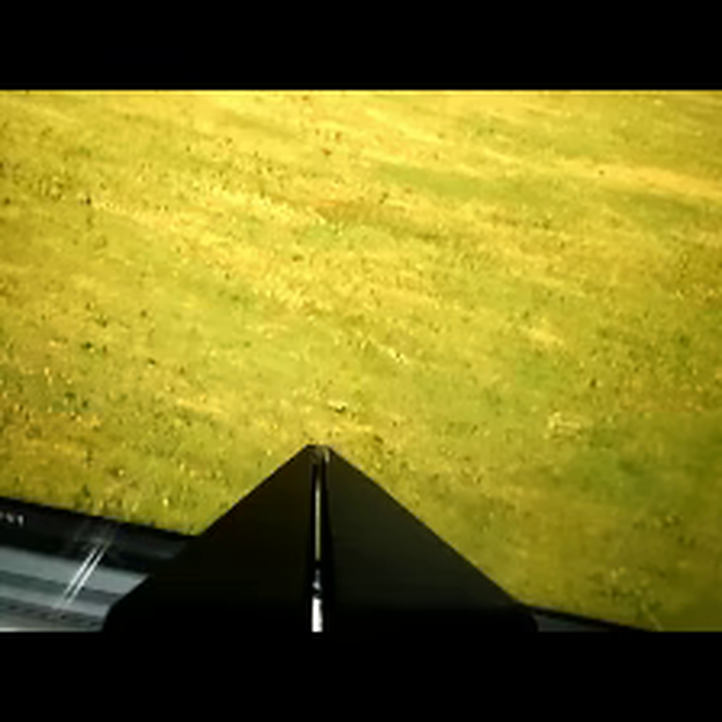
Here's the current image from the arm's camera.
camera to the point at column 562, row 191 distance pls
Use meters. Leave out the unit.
0.341
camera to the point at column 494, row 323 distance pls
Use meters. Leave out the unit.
0.353
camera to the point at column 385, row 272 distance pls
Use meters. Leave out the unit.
0.349
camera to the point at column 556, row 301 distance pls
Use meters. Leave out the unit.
0.350
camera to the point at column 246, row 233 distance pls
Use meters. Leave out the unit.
0.348
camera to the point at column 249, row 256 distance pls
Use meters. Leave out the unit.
0.350
